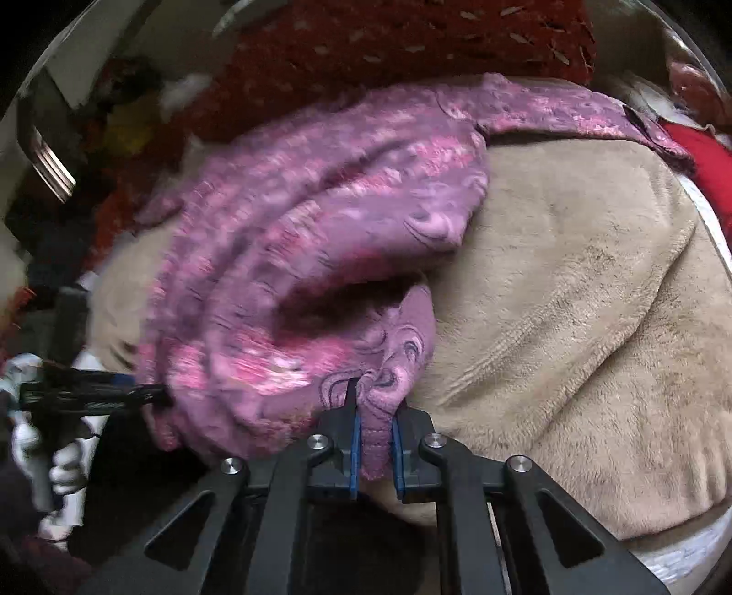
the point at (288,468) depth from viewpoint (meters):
0.064
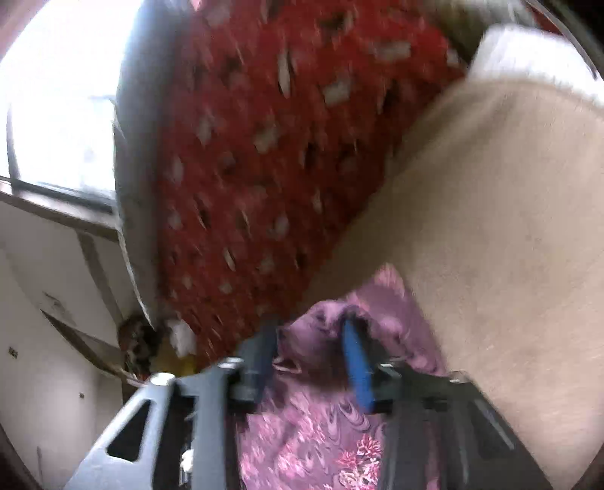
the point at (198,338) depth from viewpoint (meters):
0.585
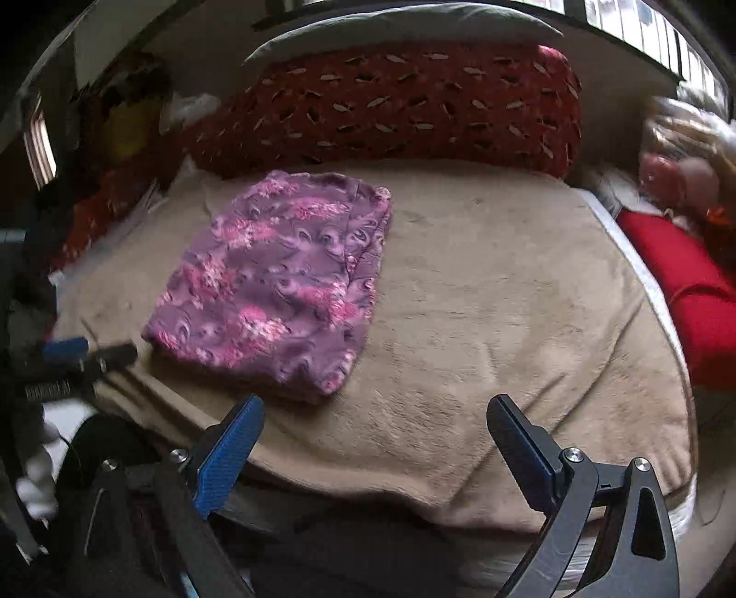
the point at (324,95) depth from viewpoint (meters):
0.461
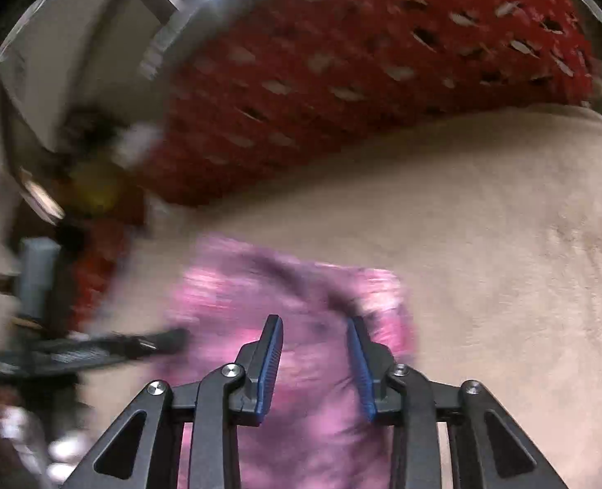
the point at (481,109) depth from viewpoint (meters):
0.244
